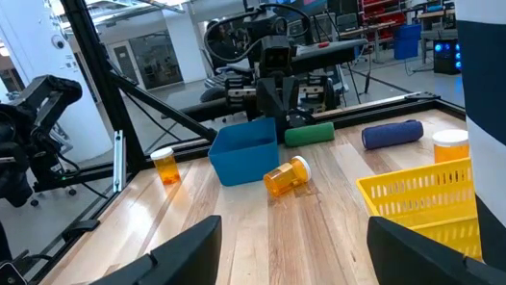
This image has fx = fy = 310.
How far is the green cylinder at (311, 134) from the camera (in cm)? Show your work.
Actual size ≈ 11.3 cm
Edges: (284, 139), (334, 130)
Size in pixels = √((334 − 284)² + (139 − 130)²) = 51 px
Distance = focal length × actual size ÷ size in pixels = 310 × 11.3 ÷ 51 = 68.7 cm
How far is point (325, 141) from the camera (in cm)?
69.3
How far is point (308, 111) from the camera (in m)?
0.804
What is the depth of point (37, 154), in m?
0.770
